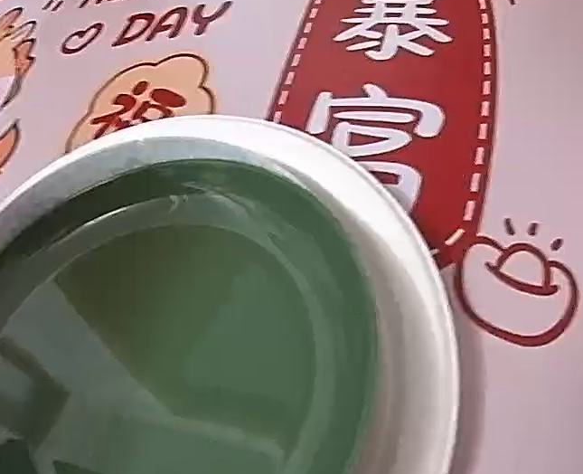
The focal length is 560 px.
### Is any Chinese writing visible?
Yes, there are Chinese characters printed on the surface.

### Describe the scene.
A shiny round dish, green inside with a white rim, is partly in view at the lower left. It rests on a pale pink surface printed with cartoon drawings, Chinese characters and the word "DAY".

### Which is closer to where the photo was taken from, the white plate @ x=427, y=334 or point x=491, y=165?
The white plate @ x=427, y=334

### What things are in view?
A round green dish with a white rim and a pale pink printed surface with red drawings and lettering are in view.

### What's the length of the vector from point x=466, y=58 to point x=487, y=101, in millimetres?
30 millimeters

